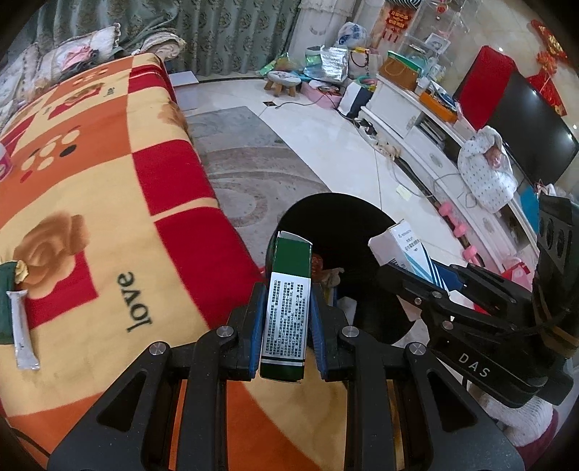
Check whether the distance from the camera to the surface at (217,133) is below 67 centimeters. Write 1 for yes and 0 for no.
0
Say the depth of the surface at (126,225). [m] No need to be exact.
0.18 meters
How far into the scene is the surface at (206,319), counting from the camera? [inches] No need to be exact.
6 inches
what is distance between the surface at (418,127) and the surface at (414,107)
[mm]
140 millimeters
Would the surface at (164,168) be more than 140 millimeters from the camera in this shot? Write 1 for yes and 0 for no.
1
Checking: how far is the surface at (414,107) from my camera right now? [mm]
1090 millimeters
